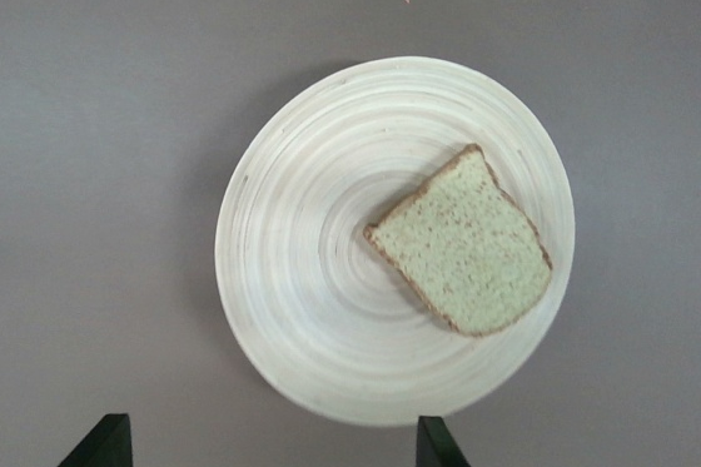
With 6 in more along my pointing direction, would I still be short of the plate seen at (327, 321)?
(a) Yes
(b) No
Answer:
(a)
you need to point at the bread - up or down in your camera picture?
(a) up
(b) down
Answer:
(a)
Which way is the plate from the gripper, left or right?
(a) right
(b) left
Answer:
(a)
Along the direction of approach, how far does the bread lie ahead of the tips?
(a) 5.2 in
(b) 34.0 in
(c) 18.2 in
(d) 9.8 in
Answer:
(d)
